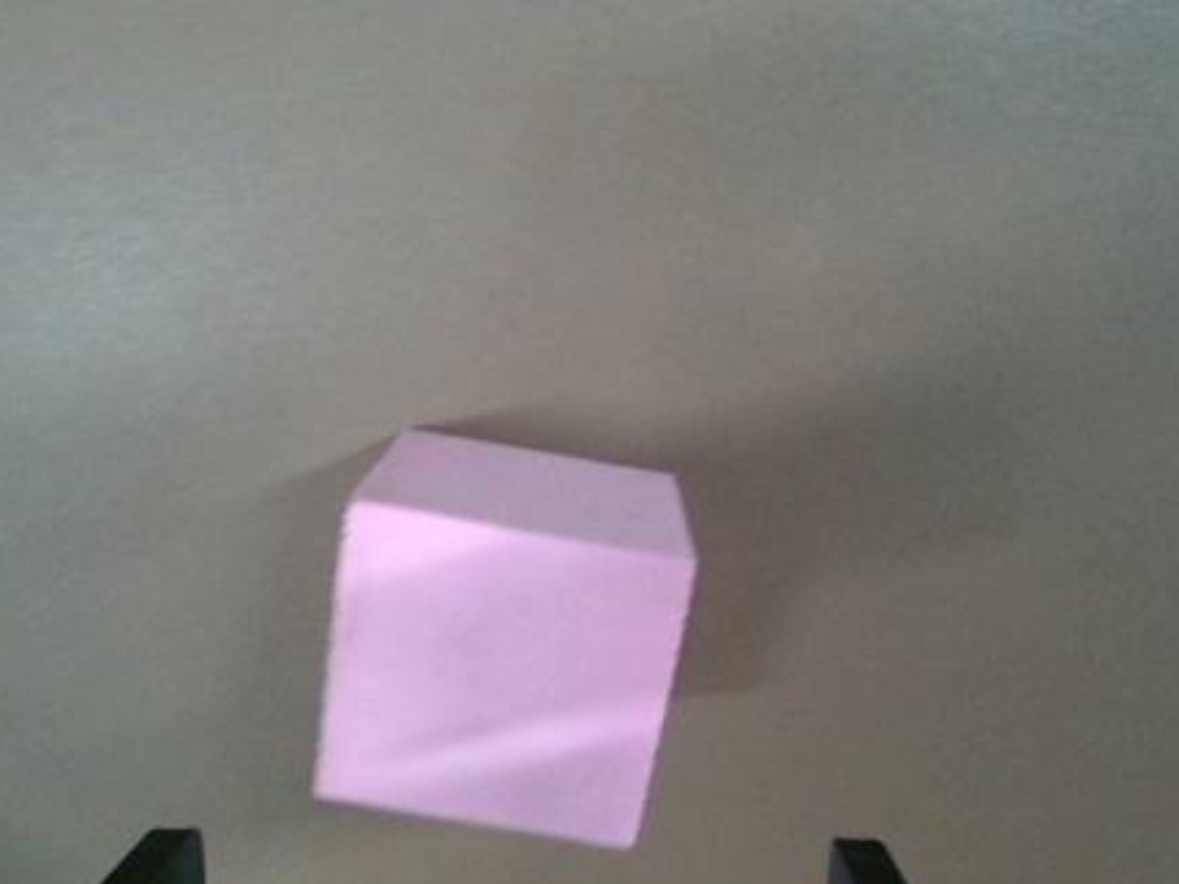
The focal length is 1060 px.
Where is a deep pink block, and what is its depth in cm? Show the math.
Location: (511, 596)
Edge pixels: (335, 609), (675, 665)
Apparent span = sqrt((675 - 335)**2 + (665 - 609)**2) = 345 px
Real span ~ 6.1 cm
Depth = focal length * real span / apparent span = 1060 * 6.1 / 345 = 18.7 cm
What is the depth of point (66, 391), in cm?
23.4
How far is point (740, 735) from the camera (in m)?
0.260
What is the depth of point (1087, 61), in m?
0.217
